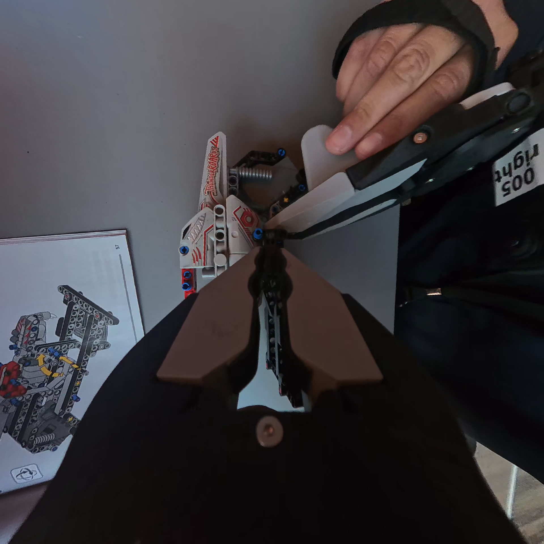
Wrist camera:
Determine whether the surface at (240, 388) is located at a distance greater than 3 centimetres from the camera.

yes

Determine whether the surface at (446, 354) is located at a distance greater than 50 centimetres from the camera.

no

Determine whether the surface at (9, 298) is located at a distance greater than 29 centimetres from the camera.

no

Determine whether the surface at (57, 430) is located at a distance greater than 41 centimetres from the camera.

no

